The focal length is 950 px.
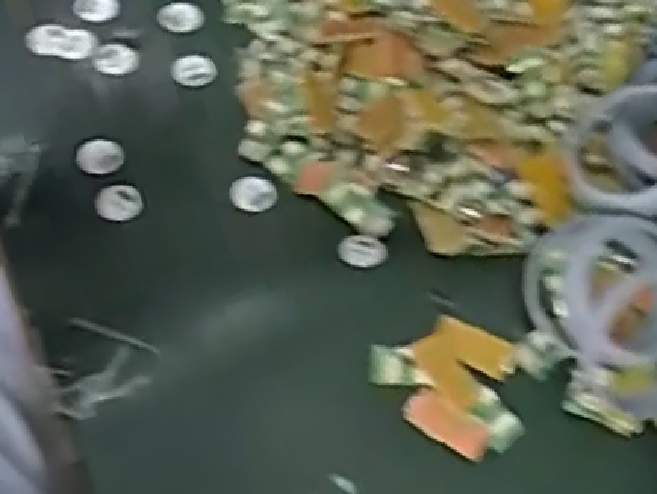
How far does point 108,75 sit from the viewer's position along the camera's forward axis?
1.466 feet

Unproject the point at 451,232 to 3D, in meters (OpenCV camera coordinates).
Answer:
(0.053, -0.006, 0.406)

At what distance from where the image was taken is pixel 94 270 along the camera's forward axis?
396 mm

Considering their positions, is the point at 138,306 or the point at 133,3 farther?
the point at 133,3

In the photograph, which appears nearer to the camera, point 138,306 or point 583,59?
point 138,306

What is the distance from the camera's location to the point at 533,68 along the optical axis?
0.448 meters

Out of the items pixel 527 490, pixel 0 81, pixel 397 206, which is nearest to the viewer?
pixel 527 490

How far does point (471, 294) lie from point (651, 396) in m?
0.082

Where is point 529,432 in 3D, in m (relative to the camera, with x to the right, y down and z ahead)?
(0.080, 0.074, 0.377)

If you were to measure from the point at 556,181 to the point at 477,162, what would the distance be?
0.035 metres

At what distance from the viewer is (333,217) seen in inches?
16.14

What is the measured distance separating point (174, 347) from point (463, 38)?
0.197 meters

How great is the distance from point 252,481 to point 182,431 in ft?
0.111

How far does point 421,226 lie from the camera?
40.7 cm

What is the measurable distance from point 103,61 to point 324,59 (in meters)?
0.105

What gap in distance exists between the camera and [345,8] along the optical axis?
1.498 feet

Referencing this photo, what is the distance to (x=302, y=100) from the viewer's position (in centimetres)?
43.0

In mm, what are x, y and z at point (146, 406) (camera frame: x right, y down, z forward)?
(-72, 63, 371)

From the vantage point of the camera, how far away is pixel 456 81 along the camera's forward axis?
0.436 meters

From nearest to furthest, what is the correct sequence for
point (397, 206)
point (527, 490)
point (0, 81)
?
point (527, 490)
point (397, 206)
point (0, 81)

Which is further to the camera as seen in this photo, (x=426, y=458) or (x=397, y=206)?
(x=397, y=206)

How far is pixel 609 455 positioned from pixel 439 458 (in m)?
0.068

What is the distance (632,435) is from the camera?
378 millimetres
